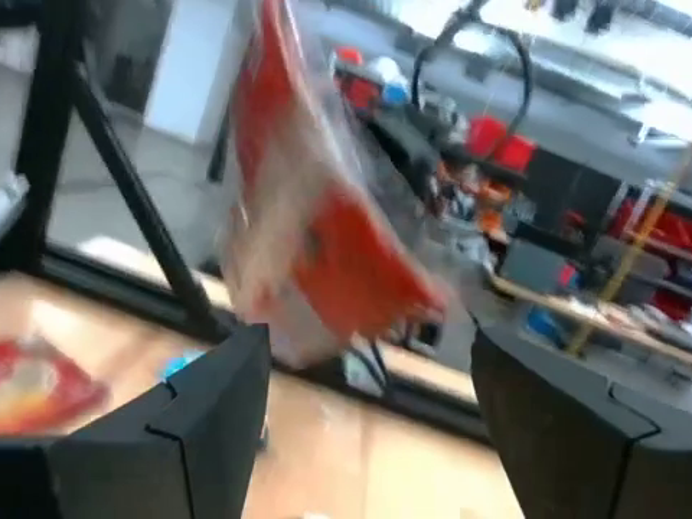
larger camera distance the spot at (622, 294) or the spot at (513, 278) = spot at (622, 294)
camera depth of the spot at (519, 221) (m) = 2.0
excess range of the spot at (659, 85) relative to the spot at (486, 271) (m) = 1.9
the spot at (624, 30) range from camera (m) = 3.7
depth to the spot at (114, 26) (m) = 4.5
